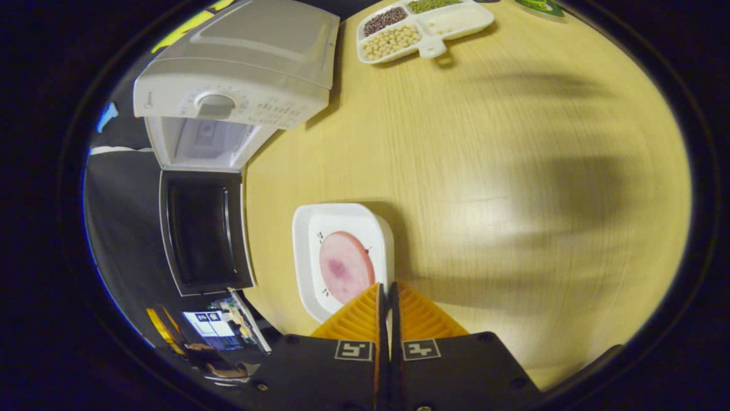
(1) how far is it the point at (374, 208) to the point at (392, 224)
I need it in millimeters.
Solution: ~23 mm.
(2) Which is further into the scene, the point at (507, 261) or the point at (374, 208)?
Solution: The point at (374, 208).
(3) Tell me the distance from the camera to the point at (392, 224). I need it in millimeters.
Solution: ~162 mm.
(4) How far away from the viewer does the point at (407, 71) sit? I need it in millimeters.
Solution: ~143 mm.
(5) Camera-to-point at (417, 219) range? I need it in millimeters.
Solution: ~147 mm.
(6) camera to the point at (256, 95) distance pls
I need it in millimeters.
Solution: ~140 mm.
